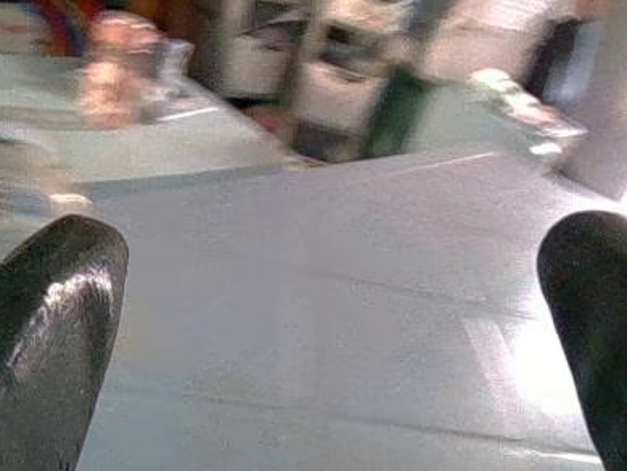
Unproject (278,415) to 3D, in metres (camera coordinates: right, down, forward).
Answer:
(-0.013, 0.068, 0.248)

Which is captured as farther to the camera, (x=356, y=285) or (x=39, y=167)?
(x=356, y=285)

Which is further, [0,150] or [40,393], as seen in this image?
[0,150]

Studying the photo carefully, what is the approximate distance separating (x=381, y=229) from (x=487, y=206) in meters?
0.149

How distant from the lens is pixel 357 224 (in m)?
0.419

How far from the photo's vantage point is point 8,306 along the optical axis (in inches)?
2.77

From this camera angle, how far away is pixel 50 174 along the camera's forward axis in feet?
0.878

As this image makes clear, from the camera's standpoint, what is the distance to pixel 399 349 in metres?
0.316

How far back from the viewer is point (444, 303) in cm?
37.0

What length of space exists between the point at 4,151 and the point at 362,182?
27.9 centimetres

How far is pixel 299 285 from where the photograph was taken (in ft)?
1.092

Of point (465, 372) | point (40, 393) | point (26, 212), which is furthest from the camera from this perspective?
point (465, 372)

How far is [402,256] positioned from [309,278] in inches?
3.35

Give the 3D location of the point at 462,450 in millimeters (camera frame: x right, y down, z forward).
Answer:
(60, 87, 270)

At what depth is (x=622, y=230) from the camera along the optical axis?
92 millimetres

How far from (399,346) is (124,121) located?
2.974 feet

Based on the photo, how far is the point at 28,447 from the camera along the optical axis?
0.068 m

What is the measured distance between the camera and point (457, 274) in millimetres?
409

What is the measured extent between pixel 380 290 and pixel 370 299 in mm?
14

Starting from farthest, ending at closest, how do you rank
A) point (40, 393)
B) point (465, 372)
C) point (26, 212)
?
1. point (465, 372)
2. point (26, 212)
3. point (40, 393)

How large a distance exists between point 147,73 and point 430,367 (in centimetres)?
107.9

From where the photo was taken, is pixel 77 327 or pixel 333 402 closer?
pixel 77 327

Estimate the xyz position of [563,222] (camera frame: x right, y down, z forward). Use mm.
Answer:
(39, -2, 102)
